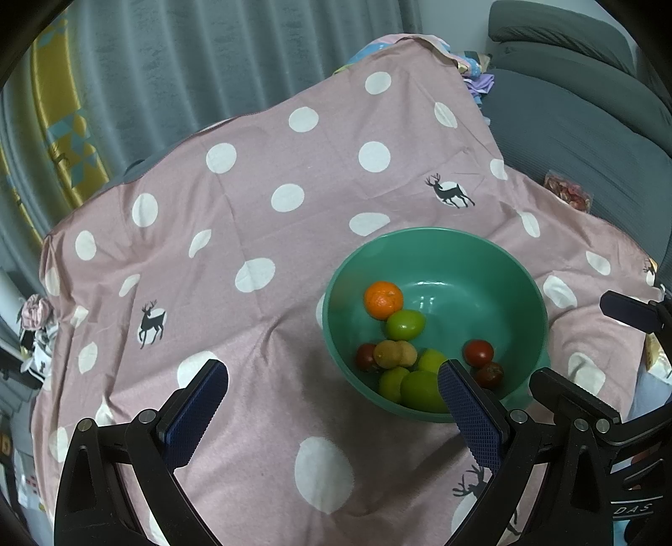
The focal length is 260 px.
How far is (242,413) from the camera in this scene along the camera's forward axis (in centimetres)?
22.6

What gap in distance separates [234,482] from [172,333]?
0.762 ft

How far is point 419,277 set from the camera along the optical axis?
0.298 m

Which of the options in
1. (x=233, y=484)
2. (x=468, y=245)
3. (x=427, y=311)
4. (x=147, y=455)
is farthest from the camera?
(x=427, y=311)

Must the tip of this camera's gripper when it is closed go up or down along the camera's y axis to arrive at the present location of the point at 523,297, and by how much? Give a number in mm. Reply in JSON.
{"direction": "up", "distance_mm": 23}

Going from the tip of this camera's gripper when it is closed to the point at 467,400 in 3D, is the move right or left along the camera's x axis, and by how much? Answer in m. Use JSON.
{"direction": "right", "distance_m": 0.047}

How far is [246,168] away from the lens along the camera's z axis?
482 millimetres

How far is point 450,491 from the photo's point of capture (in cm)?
14.4

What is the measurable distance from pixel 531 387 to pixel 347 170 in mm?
502

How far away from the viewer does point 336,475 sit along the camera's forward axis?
16.1 centimetres

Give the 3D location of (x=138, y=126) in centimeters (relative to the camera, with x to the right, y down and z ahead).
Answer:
(-66.5, -54.3, 56.1)

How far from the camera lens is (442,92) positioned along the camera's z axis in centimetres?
41.3

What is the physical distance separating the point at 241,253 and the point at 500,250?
380mm

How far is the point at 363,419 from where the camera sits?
0.206 m

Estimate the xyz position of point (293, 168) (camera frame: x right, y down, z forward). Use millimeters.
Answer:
(-85, -246, 495)

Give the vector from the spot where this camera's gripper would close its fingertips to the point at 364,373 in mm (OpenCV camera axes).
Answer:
(30, 49, 108)

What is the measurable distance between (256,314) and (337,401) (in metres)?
0.165

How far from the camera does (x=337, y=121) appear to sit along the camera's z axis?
1.581 ft

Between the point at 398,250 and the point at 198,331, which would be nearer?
the point at 398,250

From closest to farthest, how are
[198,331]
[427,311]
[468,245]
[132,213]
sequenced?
[468,245]
[427,311]
[198,331]
[132,213]

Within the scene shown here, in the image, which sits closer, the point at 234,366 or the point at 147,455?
the point at 147,455

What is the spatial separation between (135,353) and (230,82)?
2.979 feet

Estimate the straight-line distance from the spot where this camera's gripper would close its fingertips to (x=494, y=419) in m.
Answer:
0.087

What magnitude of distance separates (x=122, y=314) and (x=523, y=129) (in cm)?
96.8

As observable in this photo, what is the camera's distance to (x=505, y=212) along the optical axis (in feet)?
1.345

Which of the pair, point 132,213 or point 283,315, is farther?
point 132,213

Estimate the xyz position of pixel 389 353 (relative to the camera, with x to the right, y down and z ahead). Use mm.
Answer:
(49, 59, 221)
